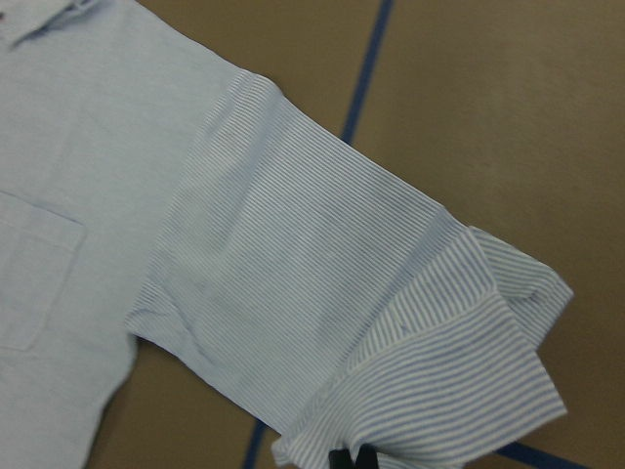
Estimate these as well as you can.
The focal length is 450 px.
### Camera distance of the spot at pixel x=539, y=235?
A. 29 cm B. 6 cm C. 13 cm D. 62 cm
A. 29 cm

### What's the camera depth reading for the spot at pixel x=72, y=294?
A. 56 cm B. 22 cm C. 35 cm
C. 35 cm

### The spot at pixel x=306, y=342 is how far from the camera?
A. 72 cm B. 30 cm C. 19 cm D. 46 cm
B. 30 cm

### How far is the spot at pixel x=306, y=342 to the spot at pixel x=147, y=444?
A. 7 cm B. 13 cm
B. 13 cm

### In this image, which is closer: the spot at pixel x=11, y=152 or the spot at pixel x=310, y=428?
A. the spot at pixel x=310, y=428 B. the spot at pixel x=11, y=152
A. the spot at pixel x=310, y=428

